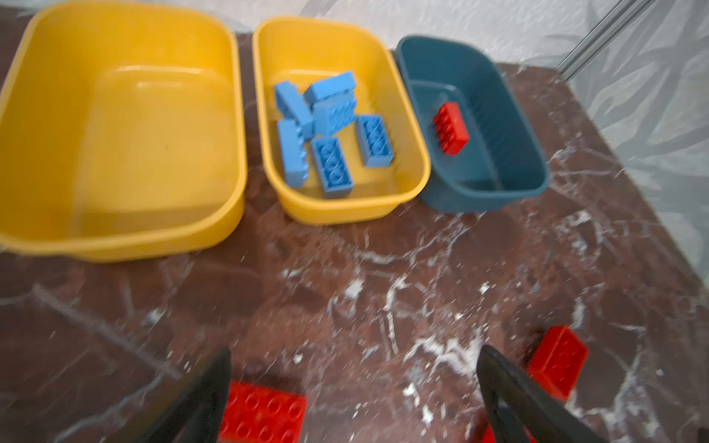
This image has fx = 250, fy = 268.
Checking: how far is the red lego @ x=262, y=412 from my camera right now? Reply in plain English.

The camera sees the red lego @ x=262, y=412 at a depth of 18.6 cm.

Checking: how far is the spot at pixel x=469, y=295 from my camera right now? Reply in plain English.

The camera sees the spot at pixel x=469, y=295 at a depth of 28.4 cm.

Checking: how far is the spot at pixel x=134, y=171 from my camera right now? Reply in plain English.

The camera sees the spot at pixel x=134, y=171 at a depth of 24.4 cm.

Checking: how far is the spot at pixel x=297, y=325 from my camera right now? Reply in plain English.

The camera sees the spot at pixel x=297, y=325 at a depth of 23.0 cm.

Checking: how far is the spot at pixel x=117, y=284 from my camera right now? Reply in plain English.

The camera sees the spot at pixel x=117, y=284 at a depth of 21.0 cm.

